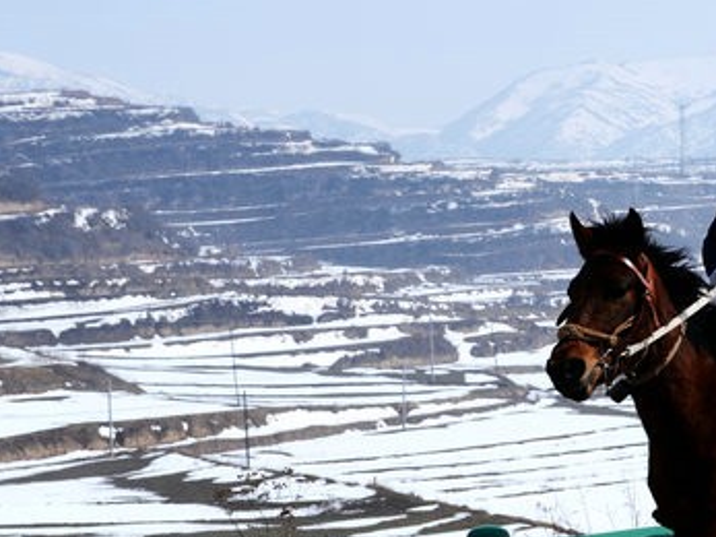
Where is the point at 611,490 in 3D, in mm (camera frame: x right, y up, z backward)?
(9000, -7881, -72264)

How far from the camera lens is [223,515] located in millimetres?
76425

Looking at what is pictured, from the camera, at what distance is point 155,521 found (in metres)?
75.5

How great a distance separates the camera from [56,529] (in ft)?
242

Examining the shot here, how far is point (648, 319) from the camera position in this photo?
7235 mm

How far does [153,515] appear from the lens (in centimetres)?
7801

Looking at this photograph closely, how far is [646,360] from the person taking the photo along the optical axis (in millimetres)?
7220

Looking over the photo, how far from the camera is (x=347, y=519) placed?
72.5 m

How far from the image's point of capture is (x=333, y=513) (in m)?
74.5

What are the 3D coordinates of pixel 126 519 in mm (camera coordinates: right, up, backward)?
(-8504, -9271, -76522)

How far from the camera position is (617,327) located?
710 centimetres
